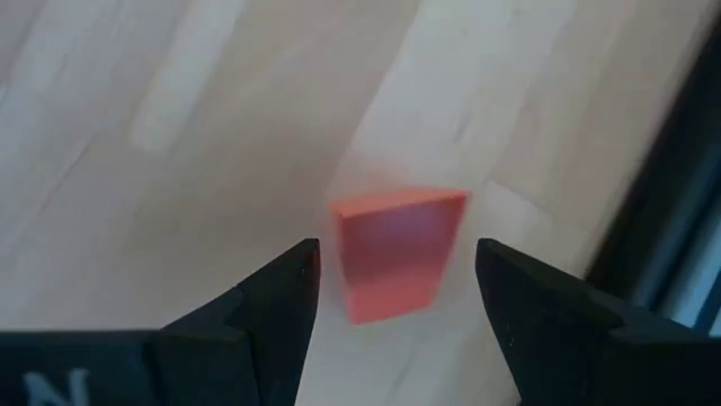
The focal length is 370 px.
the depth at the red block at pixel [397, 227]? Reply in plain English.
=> It's 4.3 inches away.
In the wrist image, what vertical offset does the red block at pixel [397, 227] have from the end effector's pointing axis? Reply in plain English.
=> Approximately 0.4 inches up.
